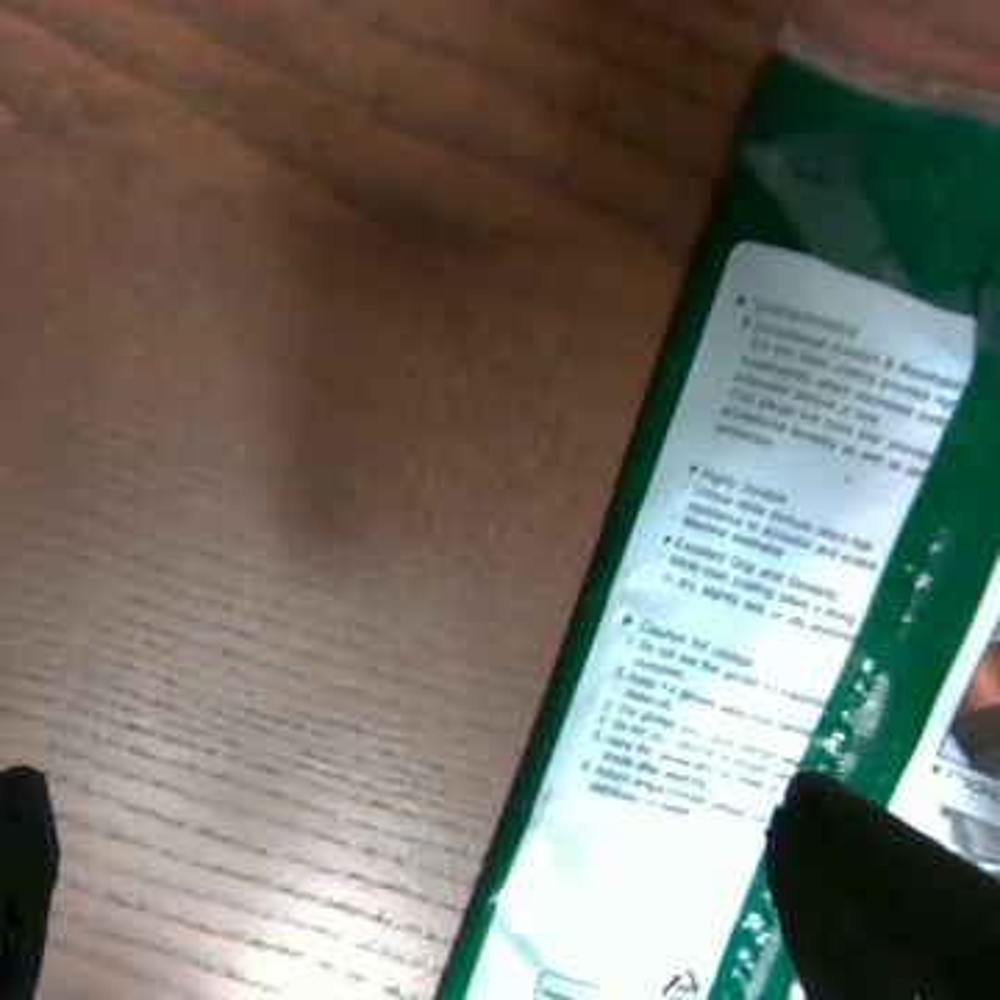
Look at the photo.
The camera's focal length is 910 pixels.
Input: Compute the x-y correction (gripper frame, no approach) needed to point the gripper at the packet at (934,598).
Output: Right: 0.106 m, down: 0.024 m
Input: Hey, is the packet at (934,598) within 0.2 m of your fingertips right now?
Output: Yes
